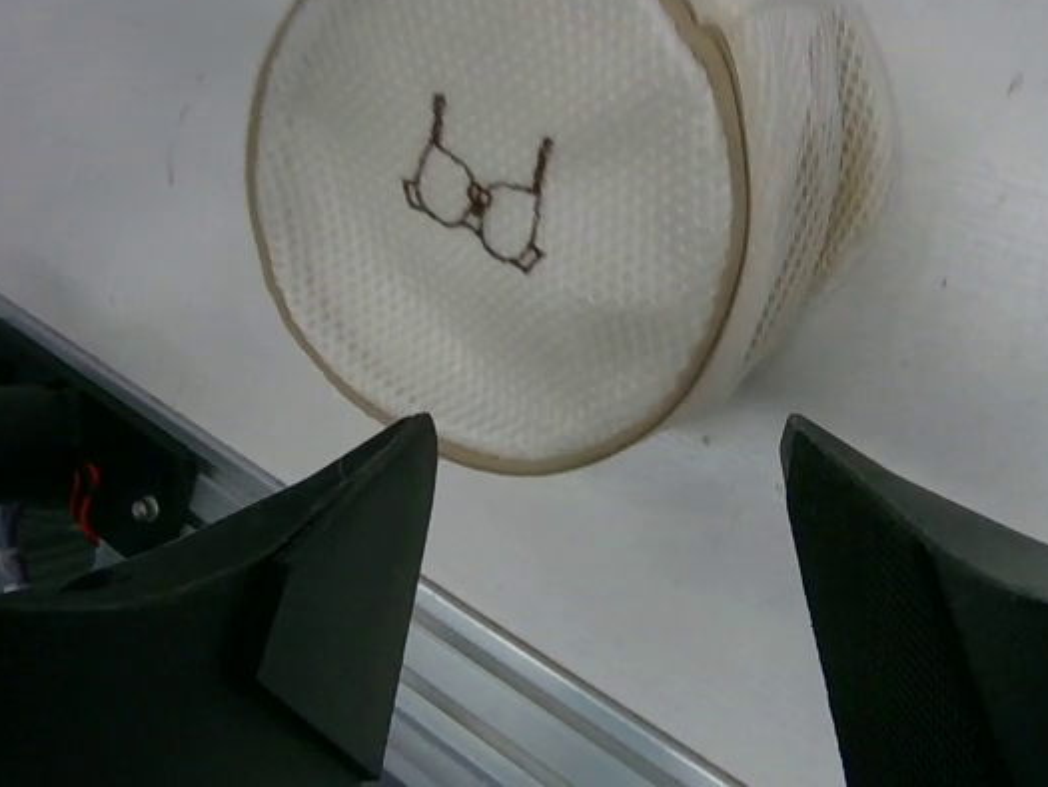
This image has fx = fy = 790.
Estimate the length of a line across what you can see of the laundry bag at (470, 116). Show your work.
Physical size ≈ 18.5 cm
Endpoints: (291, 8), (800, 314)
Apparent size = √((800 − 291)² + (314 − 8)²) = 594 px
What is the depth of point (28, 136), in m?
0.471
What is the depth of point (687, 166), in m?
0.194
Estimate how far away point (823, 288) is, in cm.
27.4
